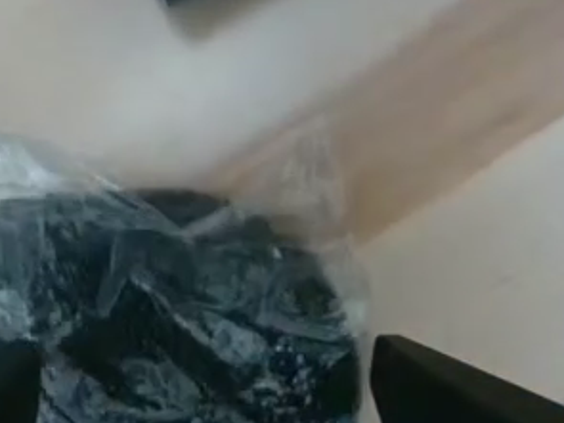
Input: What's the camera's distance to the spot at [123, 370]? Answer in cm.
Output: Approximately 12.4cm.
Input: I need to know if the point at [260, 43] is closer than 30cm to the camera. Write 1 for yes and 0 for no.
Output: 1
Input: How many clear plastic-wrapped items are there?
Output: One
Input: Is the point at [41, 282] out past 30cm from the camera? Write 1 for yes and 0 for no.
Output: 0
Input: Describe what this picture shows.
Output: A blurry close-up shows something dark in crinkled clear plastic on a pale surface with a light brown band, with dark gripper fingers at the bottom edge.
